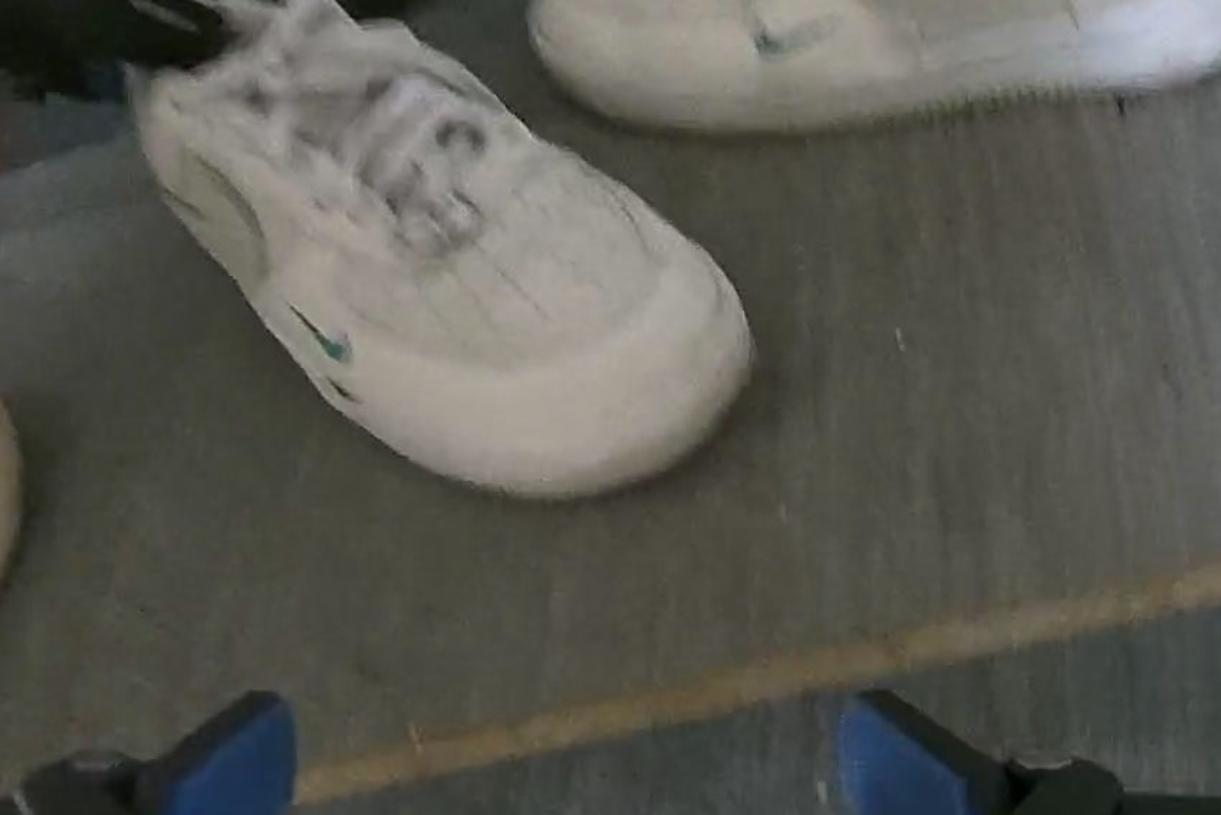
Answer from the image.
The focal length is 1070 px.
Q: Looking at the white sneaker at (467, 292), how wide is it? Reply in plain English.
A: The breadth of the white sneaker at (467, 292) is about 0.10 metres.
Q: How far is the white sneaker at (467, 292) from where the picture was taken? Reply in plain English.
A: The depth of the white sneaker at (467, 292) is 0.30 metres.
